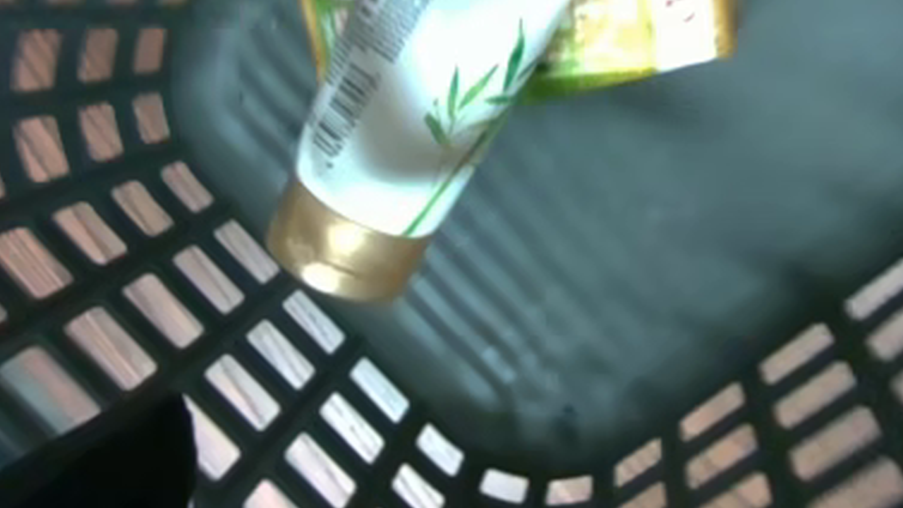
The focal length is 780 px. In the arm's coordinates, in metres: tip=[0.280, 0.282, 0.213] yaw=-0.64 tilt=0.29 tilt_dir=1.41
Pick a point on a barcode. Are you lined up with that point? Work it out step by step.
Barcode: pixel (358, 85)
Spot straight below the gripper: (618, 145)
Error right in the image ≈ -0.073 m
Error up in the image ≈ 0.027 m
Image right, in the arm's axes = (cos(yaw), sin(yaw)) = (cos(-0.64), sin(-0.64)) = (0.802, -0.597)
Image up, in the arm's axes = (-sin(yaw), cos(yaw)) = (0.597, 0.802)
Move = error right · image right + error up · image up = -0.073 · (0.802, -0.597) + 0.027 · (0.597, 0.802) = (-0.042, 0.065) m
Goal = tip + move = (0.280, 0.282) + (-0.042, 0.065) = (0.238, 0.347) m
Length of the move = √((-0.042)² + 0.065²) = 0.077 m
Lined up (within 0.02 m)? 0.077 ≥ 0.02, so no
